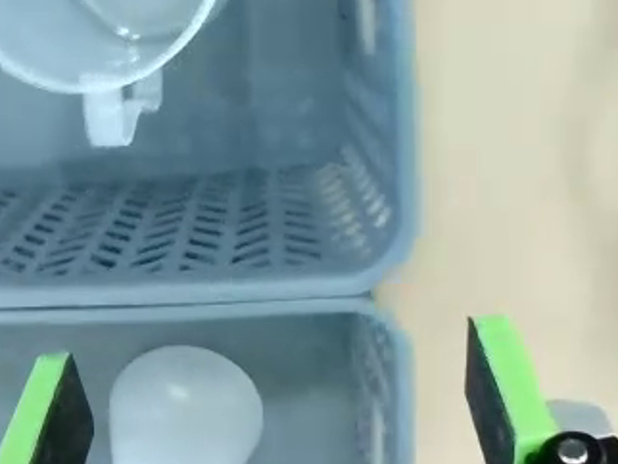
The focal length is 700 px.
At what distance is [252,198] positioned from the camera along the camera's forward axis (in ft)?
0.980

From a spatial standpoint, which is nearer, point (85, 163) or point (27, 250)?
point (27, 250)

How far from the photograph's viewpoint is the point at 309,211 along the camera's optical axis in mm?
280

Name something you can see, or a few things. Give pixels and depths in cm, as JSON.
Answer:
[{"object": "flask", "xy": [173, 424], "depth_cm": 32.2}]

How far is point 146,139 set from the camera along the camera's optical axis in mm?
331

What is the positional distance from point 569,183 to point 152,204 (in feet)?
0.700

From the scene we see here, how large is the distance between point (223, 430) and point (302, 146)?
5.70 inches

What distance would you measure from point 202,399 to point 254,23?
0.185 metres

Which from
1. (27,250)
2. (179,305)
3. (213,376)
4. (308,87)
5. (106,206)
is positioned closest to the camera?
(179,305)

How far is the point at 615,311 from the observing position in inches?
14.98

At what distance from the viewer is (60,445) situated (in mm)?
119

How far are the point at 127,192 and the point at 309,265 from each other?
12.3 cm

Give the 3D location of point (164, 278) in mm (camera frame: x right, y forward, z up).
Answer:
(-48, 228, -16)

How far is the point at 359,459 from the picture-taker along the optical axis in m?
0.391

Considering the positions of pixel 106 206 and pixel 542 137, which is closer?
pixel 106 206

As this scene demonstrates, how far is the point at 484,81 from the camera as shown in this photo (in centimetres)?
33.3

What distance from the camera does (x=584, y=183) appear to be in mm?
353

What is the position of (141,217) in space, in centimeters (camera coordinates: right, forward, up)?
(-7.0, 28.8, 0.6)
